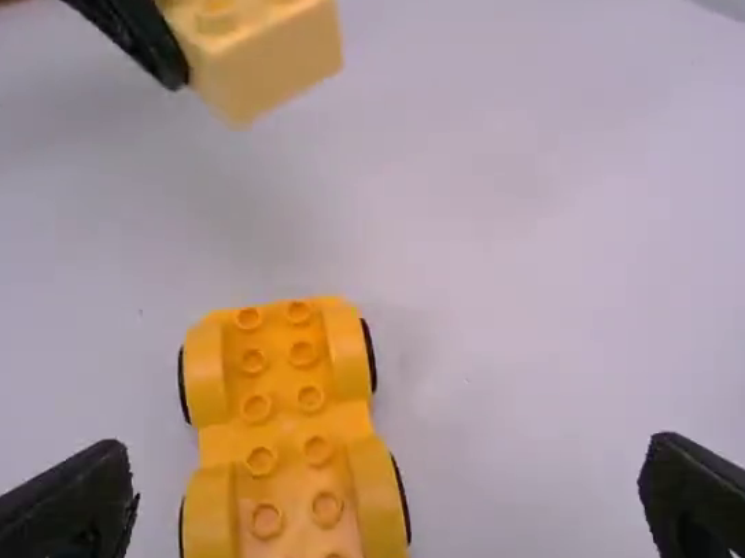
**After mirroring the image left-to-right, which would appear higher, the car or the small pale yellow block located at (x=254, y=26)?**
the small pale yellow block

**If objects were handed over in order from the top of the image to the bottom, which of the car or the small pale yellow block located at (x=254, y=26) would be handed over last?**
the car

